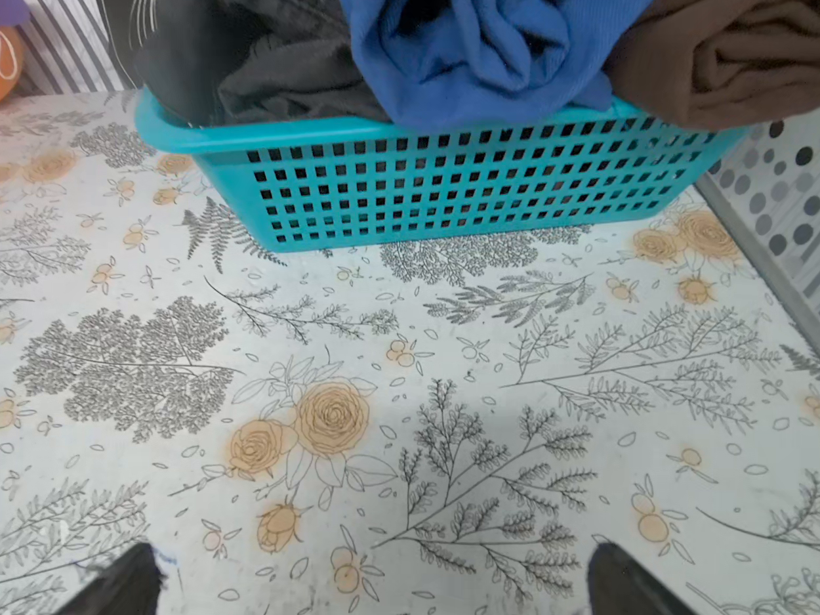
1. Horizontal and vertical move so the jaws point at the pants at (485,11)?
3.9 cm right; 10.9 cm up
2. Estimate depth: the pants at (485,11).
15.9 cm
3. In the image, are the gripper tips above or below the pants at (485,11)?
below
